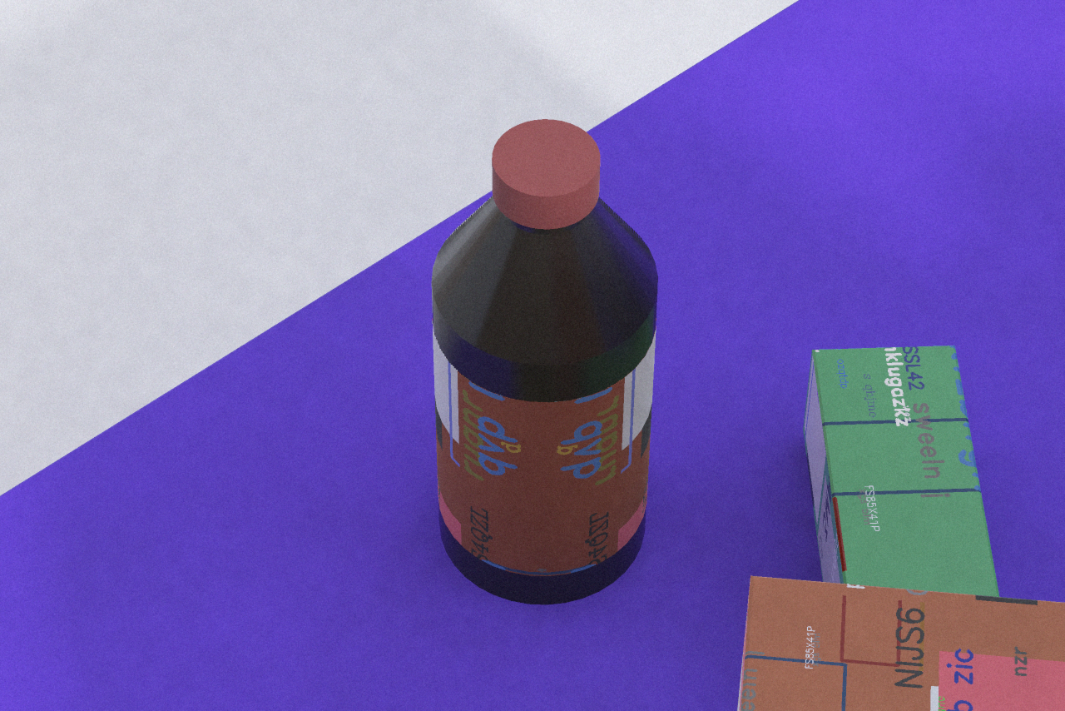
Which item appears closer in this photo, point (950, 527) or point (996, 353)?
point (950, 527)

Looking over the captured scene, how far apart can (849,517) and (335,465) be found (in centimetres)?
17.3

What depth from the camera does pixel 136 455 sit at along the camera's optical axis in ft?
3.179

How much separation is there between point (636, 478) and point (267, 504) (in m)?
0.126

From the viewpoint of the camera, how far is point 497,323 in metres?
0.844

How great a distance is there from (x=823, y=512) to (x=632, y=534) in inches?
2.33

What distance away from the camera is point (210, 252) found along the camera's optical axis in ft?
6.552

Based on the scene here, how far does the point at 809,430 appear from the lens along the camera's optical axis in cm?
95.7

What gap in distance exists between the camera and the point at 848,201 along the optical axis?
1.045 meters

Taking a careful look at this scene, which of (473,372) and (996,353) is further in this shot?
(996,353)

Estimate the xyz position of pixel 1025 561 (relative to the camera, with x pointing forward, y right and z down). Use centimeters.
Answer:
(94.3, 15.5, 6.5)

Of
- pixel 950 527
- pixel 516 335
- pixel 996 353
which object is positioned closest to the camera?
pixel 516 335

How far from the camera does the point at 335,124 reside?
2.077 m

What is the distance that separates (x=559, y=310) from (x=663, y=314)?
0.174 metres

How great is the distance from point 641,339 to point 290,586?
0.152 meters

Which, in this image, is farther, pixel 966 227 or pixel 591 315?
pixel 966 227

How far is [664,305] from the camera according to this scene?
3.322ft

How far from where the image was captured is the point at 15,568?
0.939 m

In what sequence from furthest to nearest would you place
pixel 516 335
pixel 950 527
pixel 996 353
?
pixel 996 353
pixel 950 527
pixel 516 335

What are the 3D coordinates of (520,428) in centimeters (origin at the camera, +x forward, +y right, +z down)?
(86.7, -0.3, 2.1)

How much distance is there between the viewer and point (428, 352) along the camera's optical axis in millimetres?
998

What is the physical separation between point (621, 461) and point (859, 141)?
22.1cm

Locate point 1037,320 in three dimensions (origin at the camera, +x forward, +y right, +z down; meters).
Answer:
(1.009, 0.170, -0.012)
